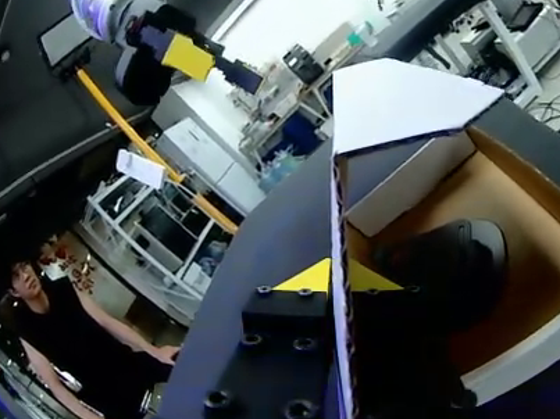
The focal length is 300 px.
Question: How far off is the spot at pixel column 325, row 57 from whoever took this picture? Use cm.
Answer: 417.1

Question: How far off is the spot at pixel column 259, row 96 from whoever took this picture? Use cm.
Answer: 490.3

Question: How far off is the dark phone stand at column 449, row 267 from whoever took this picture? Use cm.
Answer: 15.3

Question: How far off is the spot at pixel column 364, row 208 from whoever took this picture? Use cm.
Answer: 26.7

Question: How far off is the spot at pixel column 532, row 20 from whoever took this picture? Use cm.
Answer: 88.2

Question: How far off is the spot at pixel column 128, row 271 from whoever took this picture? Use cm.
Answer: 310.1

